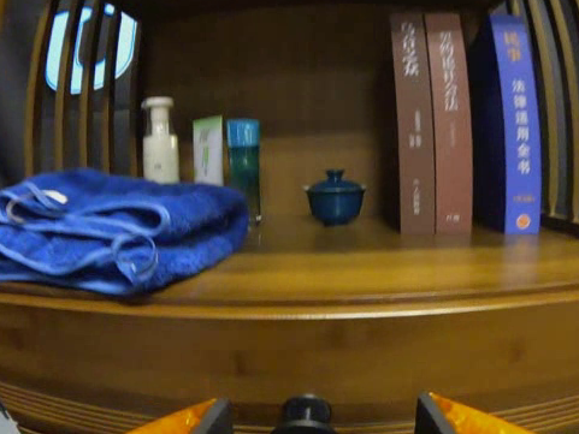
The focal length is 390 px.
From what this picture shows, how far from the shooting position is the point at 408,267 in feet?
0.81

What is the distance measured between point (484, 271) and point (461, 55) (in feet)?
0.84

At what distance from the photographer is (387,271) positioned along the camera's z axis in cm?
24.2

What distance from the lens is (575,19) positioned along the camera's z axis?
0.844 feet

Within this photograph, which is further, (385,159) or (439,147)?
(385,159)

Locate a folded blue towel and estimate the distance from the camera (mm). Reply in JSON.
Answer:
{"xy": [108, 232], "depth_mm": 218}

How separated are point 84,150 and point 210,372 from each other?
33.0 centimetres

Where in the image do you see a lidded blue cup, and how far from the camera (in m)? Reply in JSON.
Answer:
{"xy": [335, 196], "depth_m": 0.413}

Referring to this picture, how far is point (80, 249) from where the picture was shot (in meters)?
0.21

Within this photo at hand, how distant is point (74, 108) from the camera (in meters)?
0.39

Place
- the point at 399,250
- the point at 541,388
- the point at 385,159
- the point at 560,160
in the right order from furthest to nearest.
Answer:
the point at 385,159 → the point at 560,160 → the point at 399,250 → the point at 541,388

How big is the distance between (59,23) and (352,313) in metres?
0.46

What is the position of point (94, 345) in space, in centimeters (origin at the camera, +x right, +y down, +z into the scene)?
(-11.7, 8.4, 20.0)

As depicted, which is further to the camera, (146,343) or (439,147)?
(439,147)

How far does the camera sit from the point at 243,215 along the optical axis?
0.35m

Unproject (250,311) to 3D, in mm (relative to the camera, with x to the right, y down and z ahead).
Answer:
(-20, 55, 195)

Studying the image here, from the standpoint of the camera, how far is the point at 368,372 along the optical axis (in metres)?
0.19

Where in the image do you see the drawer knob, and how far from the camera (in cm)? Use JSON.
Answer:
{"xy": [305, 430], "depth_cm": 16.0}

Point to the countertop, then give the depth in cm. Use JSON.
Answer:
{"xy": [412, 267], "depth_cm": 24.5}

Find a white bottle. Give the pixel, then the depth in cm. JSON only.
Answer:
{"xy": [160, 143], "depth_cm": 43.5}

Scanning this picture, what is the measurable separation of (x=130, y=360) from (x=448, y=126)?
34.8 centimetres

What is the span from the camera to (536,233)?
0.33 metres
